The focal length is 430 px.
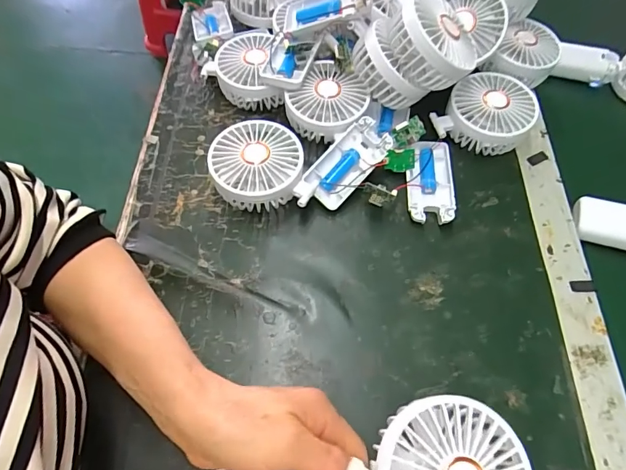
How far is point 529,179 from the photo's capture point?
442 mm

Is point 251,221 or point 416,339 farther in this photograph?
point 251,221

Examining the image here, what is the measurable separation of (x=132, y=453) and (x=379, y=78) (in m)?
0.383

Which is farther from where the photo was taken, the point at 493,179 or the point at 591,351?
the point at 493,179

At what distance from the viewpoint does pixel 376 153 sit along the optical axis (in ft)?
1.403

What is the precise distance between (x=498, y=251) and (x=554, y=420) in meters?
0.149

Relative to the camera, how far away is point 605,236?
413mm

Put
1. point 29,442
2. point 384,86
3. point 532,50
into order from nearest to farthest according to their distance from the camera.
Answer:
1. point 29,442
2. point 384,86
3. point 532,50

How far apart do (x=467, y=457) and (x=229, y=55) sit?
0.435 meters

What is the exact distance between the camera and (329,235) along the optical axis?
40.3 centimetres

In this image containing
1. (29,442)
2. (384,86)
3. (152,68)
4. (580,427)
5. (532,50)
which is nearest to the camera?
(29,442)

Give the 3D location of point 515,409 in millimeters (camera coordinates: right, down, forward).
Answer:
(158, 136, 332)

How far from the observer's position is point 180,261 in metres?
0.385

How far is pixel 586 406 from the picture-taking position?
0.336 meters

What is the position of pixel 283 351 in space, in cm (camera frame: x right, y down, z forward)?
(-2.4, 9.5, 34.9)

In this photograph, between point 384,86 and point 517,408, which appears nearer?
point 517,408

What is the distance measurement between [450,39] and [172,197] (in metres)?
0.302

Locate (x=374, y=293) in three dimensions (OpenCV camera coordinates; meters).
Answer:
(0.055, 0.052, 0.378)

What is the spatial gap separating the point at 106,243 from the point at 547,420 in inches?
14.36

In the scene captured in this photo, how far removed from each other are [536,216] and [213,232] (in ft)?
1.037

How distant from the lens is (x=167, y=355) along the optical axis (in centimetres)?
25.3

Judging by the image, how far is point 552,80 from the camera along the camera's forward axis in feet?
1.878

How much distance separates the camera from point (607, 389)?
341mm
